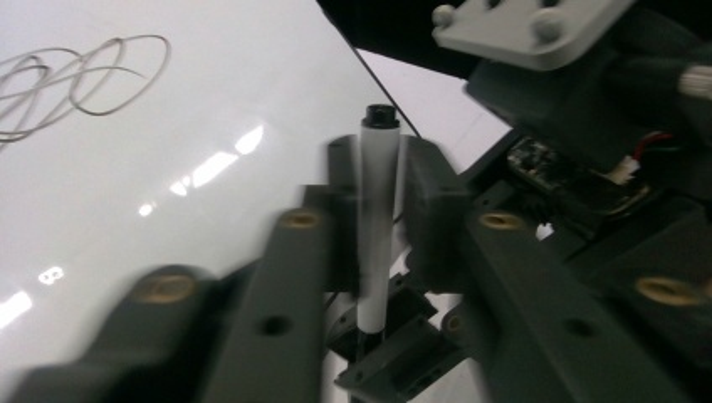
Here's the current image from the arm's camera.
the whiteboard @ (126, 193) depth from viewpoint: 171 millimetres
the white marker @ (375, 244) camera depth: 106 millimetres
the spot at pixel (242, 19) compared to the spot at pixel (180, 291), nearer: the spot at pixel (180, 291)
